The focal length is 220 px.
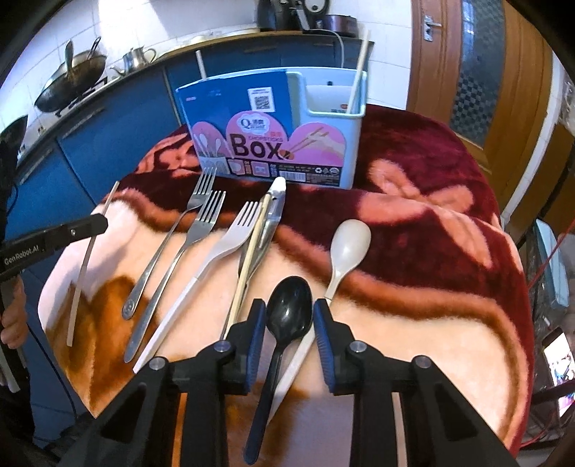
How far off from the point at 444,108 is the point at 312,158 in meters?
1.332

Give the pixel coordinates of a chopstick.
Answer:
(359,72)

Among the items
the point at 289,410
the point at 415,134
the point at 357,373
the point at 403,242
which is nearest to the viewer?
the point at 357,373

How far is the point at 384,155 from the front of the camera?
24.4 centimetres

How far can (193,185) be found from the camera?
0.233m

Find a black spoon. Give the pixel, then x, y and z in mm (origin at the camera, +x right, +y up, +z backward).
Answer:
[289,316], at (1, -38, -120)

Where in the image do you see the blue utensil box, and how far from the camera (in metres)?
(272, 132), 0.176 metres

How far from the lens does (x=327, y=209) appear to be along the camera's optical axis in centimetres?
19.0

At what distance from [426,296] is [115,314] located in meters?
0.253

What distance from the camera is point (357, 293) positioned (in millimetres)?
141

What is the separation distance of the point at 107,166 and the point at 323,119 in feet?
2.211

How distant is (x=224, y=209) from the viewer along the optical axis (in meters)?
0.203

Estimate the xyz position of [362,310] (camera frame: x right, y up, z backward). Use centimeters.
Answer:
(4.8, -4.0, -13.3)

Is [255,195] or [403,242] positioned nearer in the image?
[403,242]

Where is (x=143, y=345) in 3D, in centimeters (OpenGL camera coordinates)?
(-10.9, -7.2, -12.8)

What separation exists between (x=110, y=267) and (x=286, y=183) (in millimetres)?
209

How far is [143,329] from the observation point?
13.5cm

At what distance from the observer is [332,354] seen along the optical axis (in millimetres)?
77

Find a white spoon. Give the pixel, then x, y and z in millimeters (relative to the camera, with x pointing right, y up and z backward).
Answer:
(348, 244), at (45, 3, -160)

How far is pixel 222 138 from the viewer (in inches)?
7.73

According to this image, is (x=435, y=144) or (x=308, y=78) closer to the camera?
(x=308, y=78)
